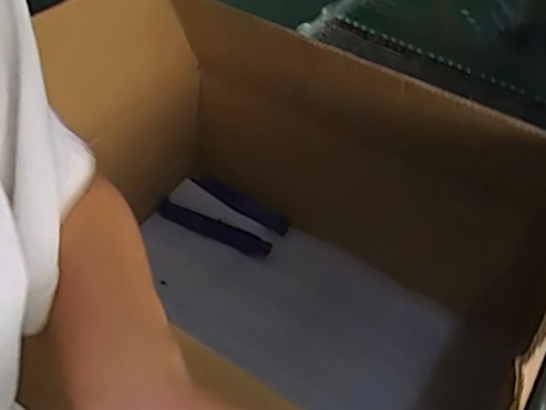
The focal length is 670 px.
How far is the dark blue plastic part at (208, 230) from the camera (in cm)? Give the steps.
Opposite edges: (159, 205), (269, 253)
Real size ≈ 17.2 cm
Size in the image = √((269 − 159)² + (253 − 205)²) = 120 px
Depth = focal length × real size ÷ size in the image = 670 × 17.2 ÷ 120 = 96.0 cm
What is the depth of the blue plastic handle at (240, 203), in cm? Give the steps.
Opposite edges: (194, 177), (288, 229)
Real size ≈ 15.9 cm
Size in the image = √((288 − 194)² + (229 − 177)²) = 107 px
Depth = focal length × real size ÷ size in the image = 670 × 15.9 ÷ 107 = 99.6 cm
